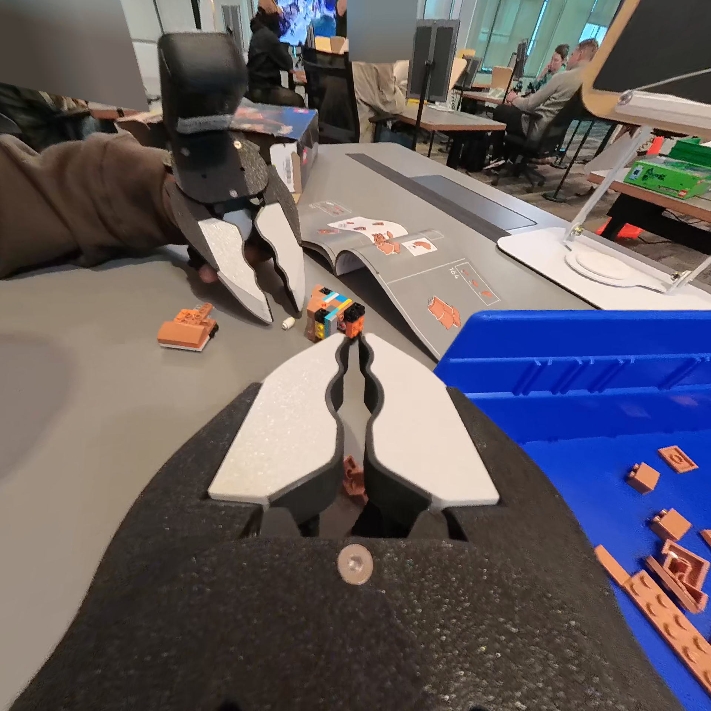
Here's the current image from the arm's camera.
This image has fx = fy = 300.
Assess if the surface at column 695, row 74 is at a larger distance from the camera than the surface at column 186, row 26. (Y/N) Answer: N
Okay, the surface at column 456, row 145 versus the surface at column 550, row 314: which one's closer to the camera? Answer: the surface at column 550, row 314
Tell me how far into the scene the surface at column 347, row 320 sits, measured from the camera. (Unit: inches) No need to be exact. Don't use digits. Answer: nine inches
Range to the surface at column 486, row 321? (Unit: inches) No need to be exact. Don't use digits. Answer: five inches
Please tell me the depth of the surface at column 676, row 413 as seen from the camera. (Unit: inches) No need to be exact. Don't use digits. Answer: eight inches
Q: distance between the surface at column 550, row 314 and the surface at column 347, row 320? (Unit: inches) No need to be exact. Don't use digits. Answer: six inches
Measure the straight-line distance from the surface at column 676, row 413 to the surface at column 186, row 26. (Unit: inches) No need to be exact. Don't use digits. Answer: two hundred eighty-three inches
